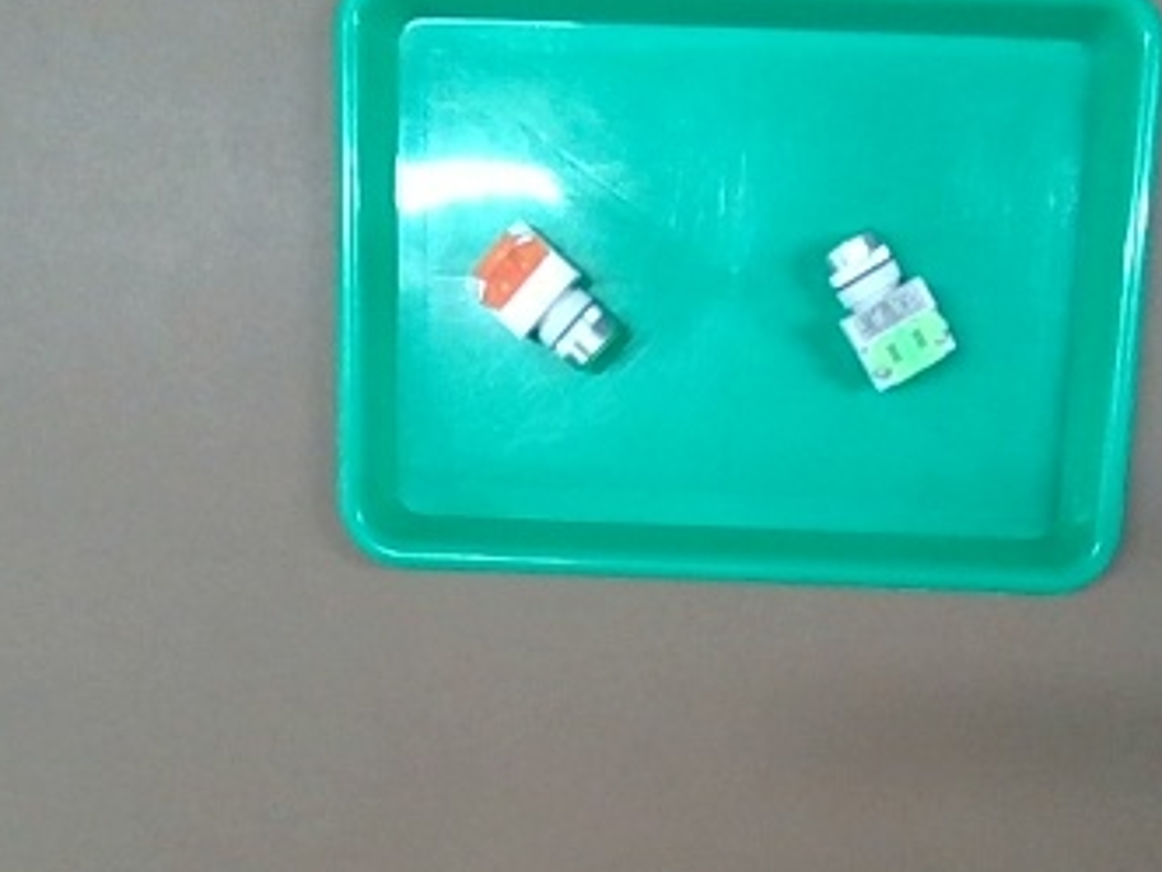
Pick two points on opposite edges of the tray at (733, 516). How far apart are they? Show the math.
Real size ≈ 33.6 cm
Edge pixels: (339, 258), (1143, 288)
Apparent size = √((1143 − 339)² + (288 − 258)²) = 805 px
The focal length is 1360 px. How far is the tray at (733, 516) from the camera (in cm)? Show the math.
Distance = focal length × real size ÷ apparent size = 1360 × 33.6 ÷ 805 = 56.8 cm
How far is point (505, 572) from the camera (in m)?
0.597
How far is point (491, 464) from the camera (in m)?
0.607
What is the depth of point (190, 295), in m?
0.594
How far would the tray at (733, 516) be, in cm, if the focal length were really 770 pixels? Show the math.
Distance = focal length × real size ÷ apparent size = 770 × 33.6 ÷ 805 = 32.1 cm
